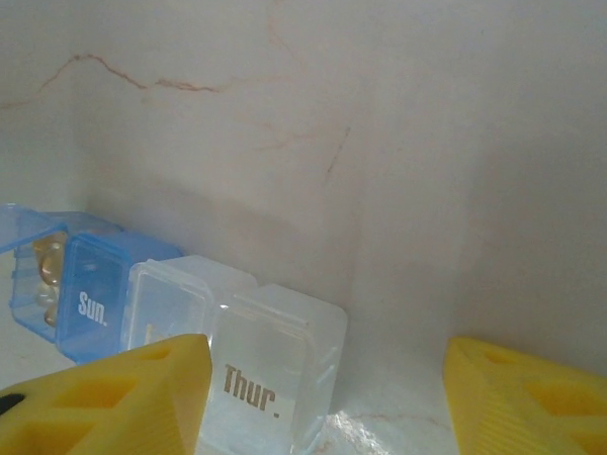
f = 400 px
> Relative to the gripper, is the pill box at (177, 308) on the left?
yes
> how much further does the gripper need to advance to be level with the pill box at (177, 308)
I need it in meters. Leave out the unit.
0.009
